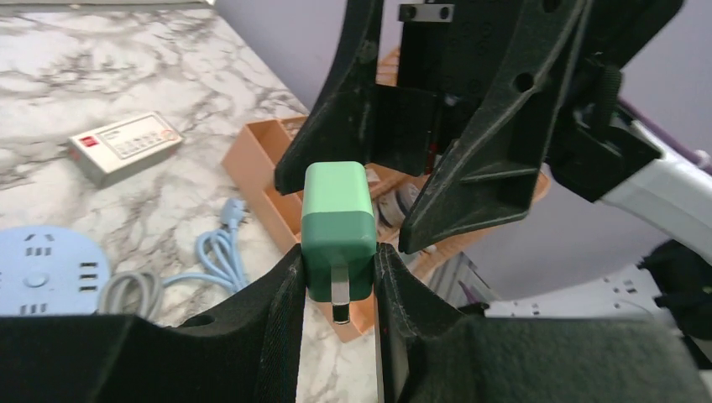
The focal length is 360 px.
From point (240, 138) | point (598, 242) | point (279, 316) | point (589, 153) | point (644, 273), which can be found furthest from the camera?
point (598, 242)

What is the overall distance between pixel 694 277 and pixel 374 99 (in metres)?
0.393

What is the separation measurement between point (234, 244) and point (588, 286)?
0.447 meters

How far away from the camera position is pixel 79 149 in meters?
0.394

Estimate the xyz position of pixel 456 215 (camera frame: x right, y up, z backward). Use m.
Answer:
(0.042, -0.004, -0.156)

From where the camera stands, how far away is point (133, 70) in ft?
1.758

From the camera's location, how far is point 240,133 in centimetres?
50.1

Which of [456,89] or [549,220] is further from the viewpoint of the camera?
[549,220]

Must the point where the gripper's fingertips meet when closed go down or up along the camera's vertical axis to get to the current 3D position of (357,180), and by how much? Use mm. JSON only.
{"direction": "up", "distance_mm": 29}

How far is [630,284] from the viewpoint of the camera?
418mm

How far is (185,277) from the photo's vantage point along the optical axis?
41.8 centimetres

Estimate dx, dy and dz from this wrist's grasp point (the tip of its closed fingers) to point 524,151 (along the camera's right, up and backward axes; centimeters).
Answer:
(8.6, 4.4, -2.3)

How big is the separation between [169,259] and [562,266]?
2.367ft

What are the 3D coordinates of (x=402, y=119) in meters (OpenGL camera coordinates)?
(0.026, 0.051, -0.216)

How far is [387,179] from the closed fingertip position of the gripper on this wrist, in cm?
55.5

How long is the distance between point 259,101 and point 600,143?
0.581 meters

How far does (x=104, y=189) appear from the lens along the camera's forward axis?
1.374ft

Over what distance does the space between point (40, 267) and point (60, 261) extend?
0.55 inches

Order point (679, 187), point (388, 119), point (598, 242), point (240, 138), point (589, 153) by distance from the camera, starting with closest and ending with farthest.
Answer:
point (388, 119) < point (589, 153) < point (679, 187) < point (240, 138) < point (598, 242)

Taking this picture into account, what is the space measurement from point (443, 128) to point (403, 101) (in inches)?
1.13

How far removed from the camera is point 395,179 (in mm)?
699

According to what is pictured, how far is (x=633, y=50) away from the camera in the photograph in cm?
22.5

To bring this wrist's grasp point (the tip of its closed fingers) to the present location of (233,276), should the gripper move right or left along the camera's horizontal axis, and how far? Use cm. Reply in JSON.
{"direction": "left", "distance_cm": 14.4}

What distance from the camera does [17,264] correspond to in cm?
31.2

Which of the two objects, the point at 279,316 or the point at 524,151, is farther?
the point at 524,151

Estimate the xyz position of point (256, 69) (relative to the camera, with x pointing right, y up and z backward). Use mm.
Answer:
(-206, 275, -727)
